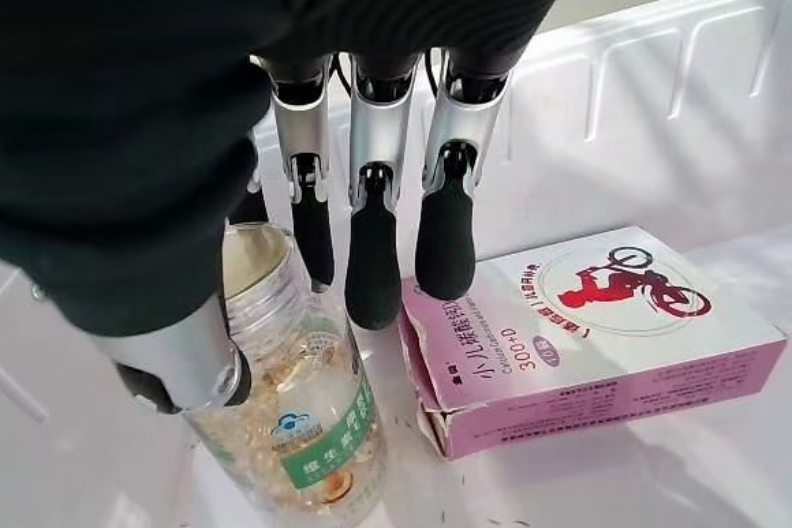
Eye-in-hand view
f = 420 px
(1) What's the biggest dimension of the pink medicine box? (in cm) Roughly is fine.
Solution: approximately 11 cm
